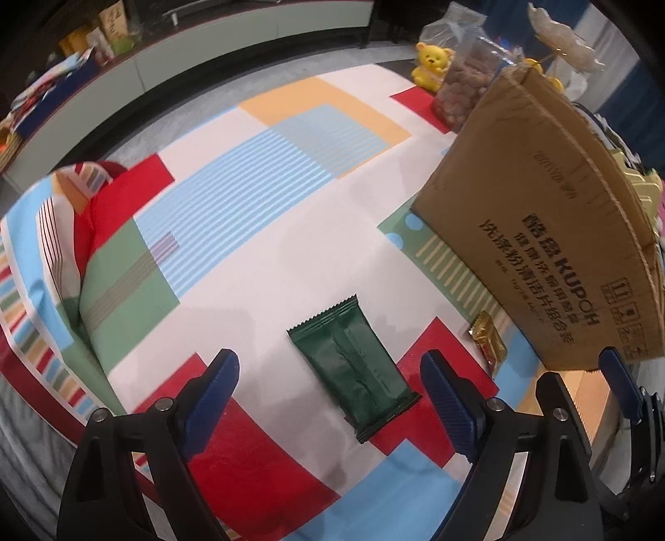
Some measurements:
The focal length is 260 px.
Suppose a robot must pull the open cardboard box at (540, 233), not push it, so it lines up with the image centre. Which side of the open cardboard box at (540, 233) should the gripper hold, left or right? Left
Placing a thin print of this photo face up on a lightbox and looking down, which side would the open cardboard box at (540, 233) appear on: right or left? Right
